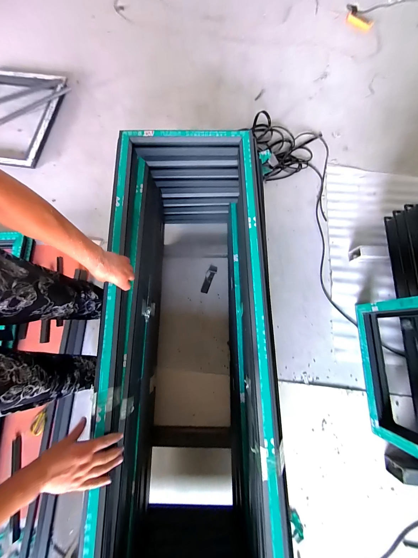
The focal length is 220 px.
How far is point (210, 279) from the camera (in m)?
1.182
